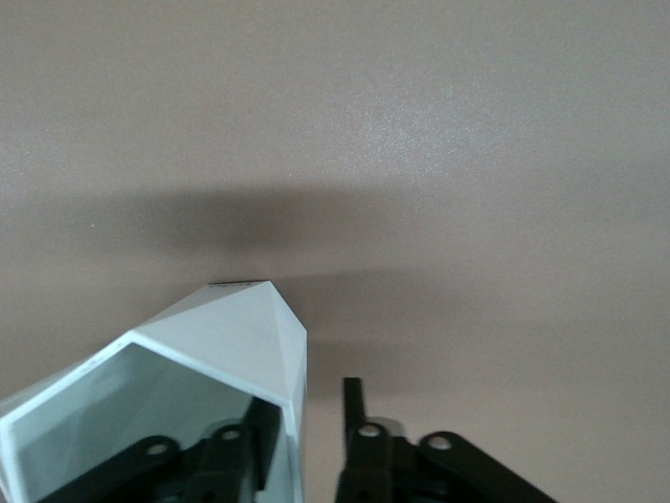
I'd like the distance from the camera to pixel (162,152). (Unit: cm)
~19.3 cm
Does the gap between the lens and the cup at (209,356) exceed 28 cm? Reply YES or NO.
NO
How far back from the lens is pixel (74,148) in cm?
~19.3 cm
